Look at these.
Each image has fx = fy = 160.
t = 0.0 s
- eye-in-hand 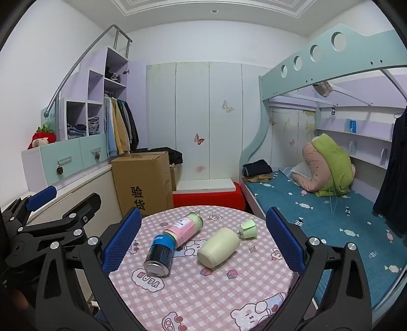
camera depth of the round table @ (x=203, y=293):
27.0 cm
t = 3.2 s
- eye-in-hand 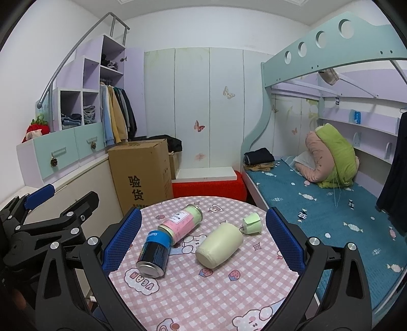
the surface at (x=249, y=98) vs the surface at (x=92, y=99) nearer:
the surface at (x=92, y=99)
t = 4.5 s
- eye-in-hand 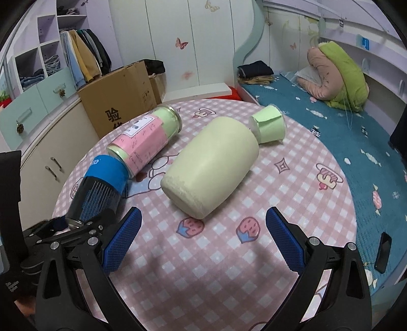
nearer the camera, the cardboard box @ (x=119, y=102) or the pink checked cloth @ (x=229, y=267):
the pink checked cloth
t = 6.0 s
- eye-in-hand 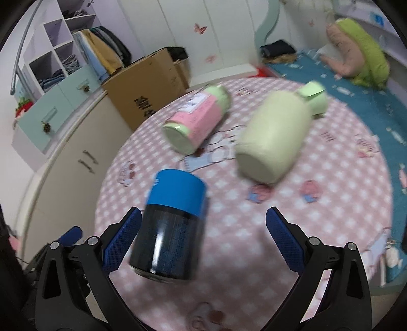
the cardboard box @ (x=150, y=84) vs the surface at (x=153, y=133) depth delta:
50.9 cm
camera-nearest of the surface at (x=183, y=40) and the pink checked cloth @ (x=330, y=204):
the pink checked cloth @ (x=330, y=204)
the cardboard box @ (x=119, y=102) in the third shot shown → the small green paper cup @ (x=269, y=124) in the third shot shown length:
95.9 cm
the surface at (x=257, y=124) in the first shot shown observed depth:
179.7 cm
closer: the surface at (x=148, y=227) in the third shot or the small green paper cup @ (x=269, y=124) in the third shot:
the surface at (x=148, y=227) in the third shot
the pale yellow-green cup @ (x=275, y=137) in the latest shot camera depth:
14.6 cm
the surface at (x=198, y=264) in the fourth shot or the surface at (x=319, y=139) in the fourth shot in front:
the surface at (x=198, y=264) in the fourth shot
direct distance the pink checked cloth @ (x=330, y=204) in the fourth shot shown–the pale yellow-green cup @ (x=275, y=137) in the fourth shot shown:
11.0 cm
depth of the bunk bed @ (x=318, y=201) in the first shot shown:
109.4 cm
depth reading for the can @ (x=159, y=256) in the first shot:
32.1 cm
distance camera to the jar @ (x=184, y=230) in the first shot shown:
43.9 cm
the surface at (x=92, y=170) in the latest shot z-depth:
72.3 cm
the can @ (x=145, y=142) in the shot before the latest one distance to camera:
22.4 cm
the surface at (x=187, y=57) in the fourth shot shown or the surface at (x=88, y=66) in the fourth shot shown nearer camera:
the surface at (x=88, y=66) in the fourth shot shown
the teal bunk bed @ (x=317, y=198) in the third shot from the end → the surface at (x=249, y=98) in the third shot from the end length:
128.7 cm
